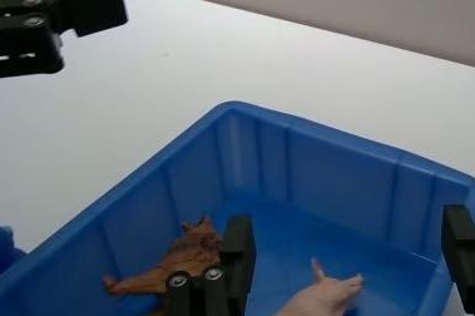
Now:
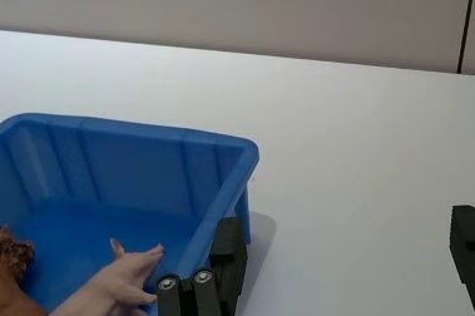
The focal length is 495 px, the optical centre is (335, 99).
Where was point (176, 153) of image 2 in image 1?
[387, 175]
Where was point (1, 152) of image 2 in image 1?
[211, 137]
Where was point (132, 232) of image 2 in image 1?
[321, 246]
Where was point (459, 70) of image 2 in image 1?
out of view
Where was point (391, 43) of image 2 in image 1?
out of view
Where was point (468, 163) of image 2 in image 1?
out of view
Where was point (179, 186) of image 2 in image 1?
[381, 208]
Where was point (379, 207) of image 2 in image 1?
out of view
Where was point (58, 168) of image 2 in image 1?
[256, 162]
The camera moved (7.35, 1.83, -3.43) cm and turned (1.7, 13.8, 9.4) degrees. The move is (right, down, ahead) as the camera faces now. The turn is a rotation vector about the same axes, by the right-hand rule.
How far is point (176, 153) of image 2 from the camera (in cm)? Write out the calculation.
Match in image 1: (387, 175)
Lens distortion: small
With the camera's turn undone = (387, 175) rotated by (-1.7, -13.8, -9.4) degrees = (281, 190)
Parallax in x = 281 - 176 = 105 px
Pixels from centre = 281 - 335 = -54 px
Depth = (focal length * move right - pixels from centre * move ahead) / parallax = (495 * 7.35 - (-54) * (-3.43)) / 105 = (3638.25 - 185.22) / 105 = 3453.03 / 105 = 32.9 cm
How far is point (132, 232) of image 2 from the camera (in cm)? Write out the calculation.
Match in image 1: (321, 246)
Lens distortion: small
With the camera's turn undone = (321, 246) rotated by (-1.7, -13.8, -9.4) degrees = (225, 277)
Parallax in x = 225 - 132 = 93 px
Pixels from centre = 225 - 335 = -110 px
Depth = (focal length * move right - pixels from centre * move ahead) / parallax = (495 * 7.35 - (-110) * (-3.43)) / 93 = (3638.25 - 377.3) / 93 = 3260.95 / 93 = 35.1 cm
